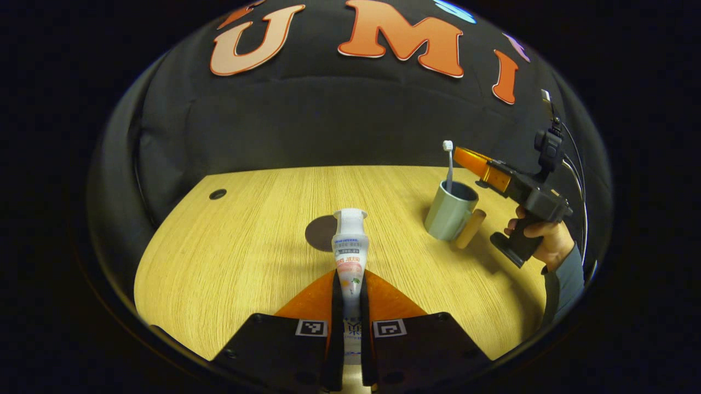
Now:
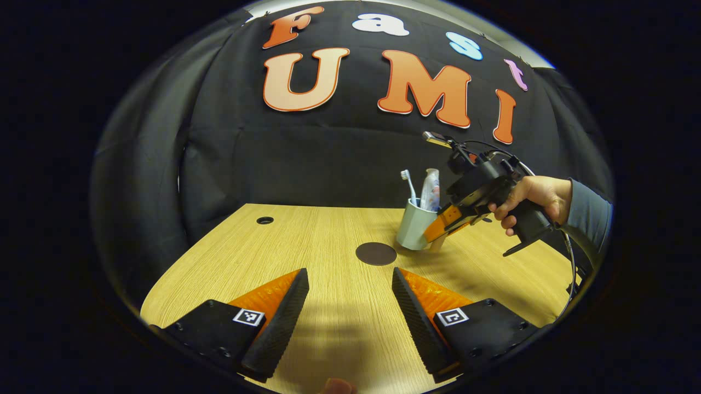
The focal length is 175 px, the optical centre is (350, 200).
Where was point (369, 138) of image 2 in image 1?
[329, 88]
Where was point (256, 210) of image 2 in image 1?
[212, 183]
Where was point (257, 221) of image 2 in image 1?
[210, 196]
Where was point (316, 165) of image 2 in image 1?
[269, 125]
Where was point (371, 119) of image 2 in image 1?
[331, 65]
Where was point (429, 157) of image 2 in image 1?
[411, 104]
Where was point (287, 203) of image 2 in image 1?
[247, 169]
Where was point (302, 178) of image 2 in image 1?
[256, 142]
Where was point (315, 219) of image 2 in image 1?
[270, 187]
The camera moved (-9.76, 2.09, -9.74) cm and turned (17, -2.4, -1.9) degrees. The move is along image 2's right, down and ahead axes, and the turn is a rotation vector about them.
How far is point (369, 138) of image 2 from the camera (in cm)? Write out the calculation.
Match in image 1: (329, 88)
Lens distortion: too large to triangulate
Depth ≈ 57.2 cm
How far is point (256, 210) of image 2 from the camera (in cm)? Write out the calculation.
Match in image 1: (212, 183)
Lens distortion: too large to triangulate
Depth ≈ 58.8 cm
